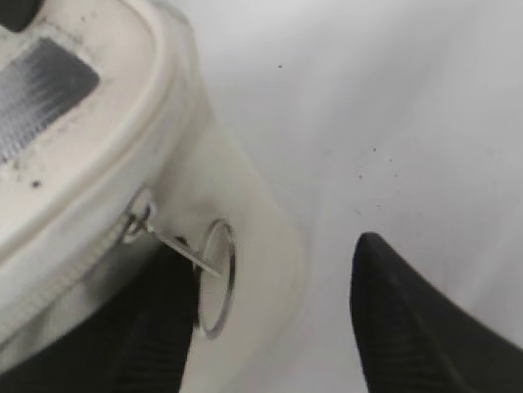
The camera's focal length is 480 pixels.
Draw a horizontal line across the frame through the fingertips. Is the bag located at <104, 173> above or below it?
In the frame, the bag located at <104, 173> is above the fingertips.
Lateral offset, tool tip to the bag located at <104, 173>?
0.028 meters to the left, roughly.
